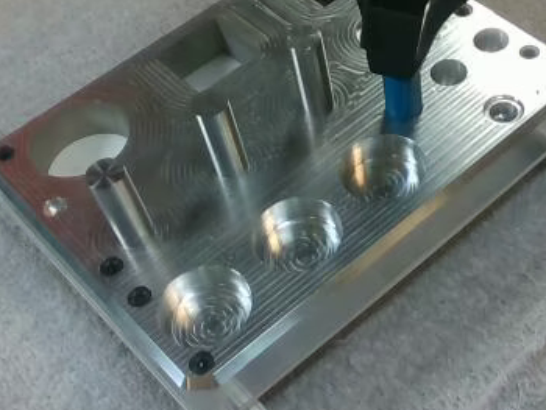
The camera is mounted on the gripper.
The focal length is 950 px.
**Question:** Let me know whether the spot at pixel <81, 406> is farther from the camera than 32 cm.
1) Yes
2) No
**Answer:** 1

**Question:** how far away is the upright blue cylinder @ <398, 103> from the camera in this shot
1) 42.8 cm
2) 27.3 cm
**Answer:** 1

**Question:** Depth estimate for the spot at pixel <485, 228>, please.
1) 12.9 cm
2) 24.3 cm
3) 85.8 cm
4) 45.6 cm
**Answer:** 4

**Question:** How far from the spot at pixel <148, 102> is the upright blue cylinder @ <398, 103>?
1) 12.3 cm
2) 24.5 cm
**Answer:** 1

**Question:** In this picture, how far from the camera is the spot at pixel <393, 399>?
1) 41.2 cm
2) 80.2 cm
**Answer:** 1

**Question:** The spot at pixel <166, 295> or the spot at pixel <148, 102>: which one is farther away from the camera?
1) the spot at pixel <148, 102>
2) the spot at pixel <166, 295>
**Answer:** 1

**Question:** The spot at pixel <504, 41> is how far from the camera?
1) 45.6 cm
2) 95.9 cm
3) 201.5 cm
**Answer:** 1

